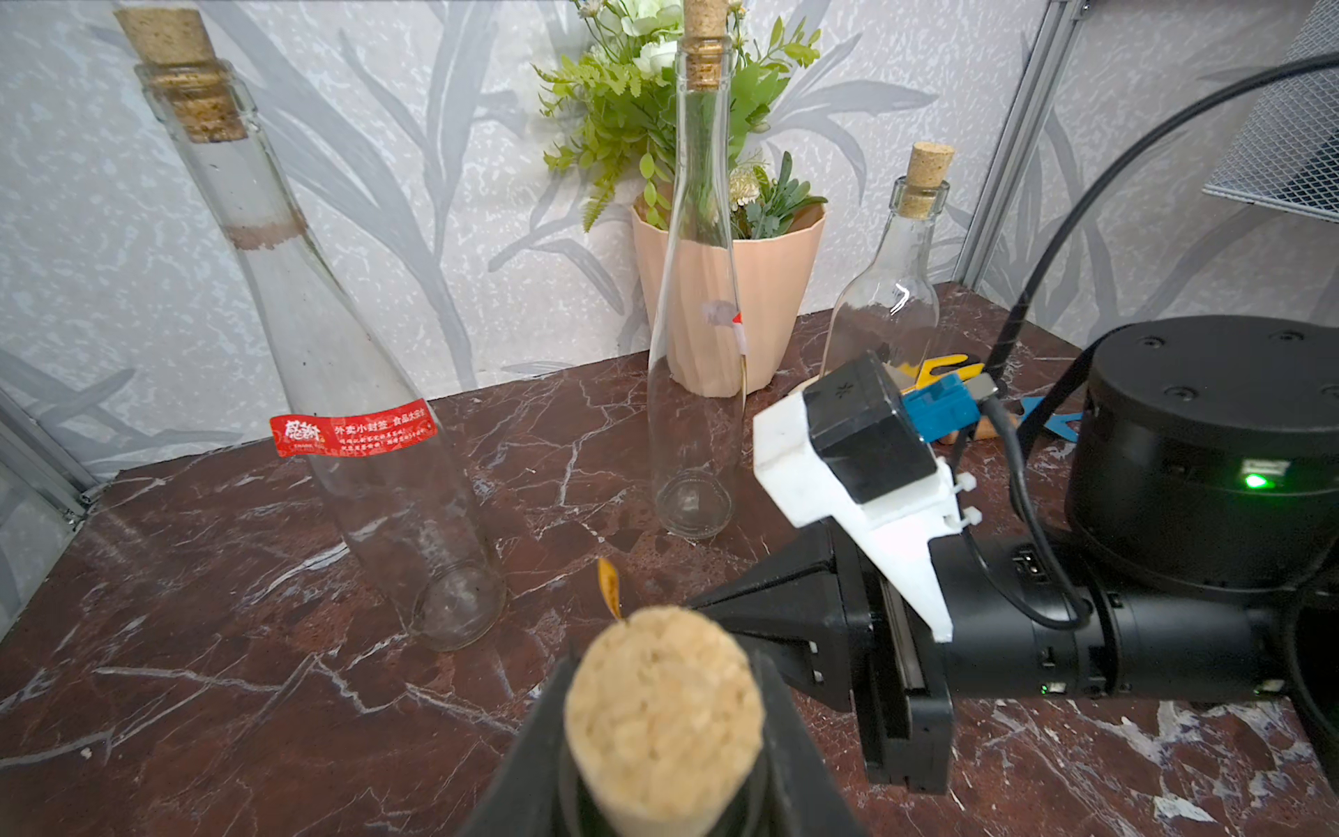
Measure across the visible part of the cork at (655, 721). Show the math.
True span ≈ 2.8 cm
Opposite edges: (564, 721), (762, 721)
Span in the image = 762 − 564 = 198 px
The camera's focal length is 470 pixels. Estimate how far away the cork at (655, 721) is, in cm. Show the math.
Distance = focal length × true span / span in the image = 470 × 2.8 / 198 = 6.6 cm
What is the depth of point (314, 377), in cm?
21.5
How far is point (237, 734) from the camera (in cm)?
30.1
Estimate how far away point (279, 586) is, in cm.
37.9
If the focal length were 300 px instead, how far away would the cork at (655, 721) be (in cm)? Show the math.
Distance = focal length × true span / span in the image = 300 × 2.8 / 198 = 4.2 cm
